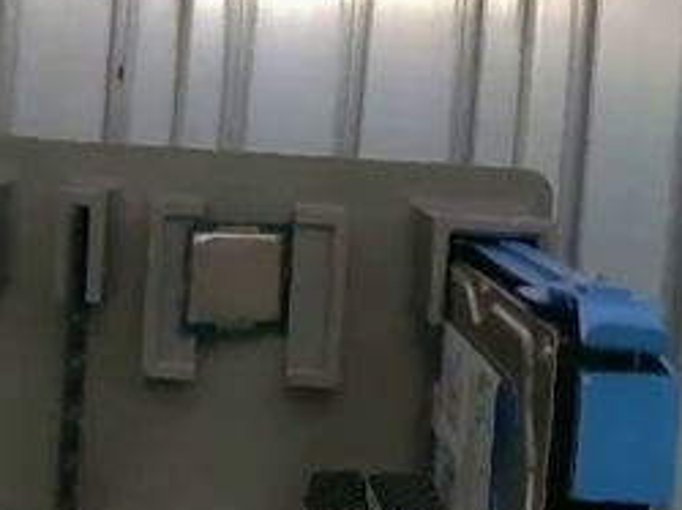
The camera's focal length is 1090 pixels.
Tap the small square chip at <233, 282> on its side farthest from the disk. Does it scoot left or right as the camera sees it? right
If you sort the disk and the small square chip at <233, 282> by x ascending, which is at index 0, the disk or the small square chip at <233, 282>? the small square chip
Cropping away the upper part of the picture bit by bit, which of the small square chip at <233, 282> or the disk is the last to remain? the disk
